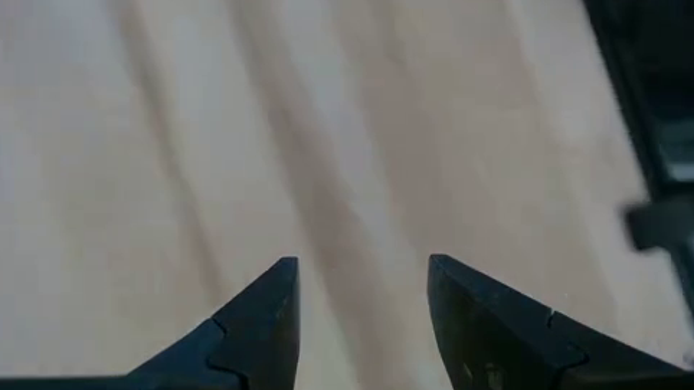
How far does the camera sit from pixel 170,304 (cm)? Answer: 19.4 centimeters
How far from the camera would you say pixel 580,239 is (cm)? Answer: 25.2 centimeters
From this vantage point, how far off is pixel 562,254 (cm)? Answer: 24.9 centimeters
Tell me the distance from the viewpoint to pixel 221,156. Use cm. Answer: 20.4 centimeters
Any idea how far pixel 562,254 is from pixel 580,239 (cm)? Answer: 1.4 centimeters
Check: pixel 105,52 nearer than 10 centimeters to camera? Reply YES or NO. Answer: NO
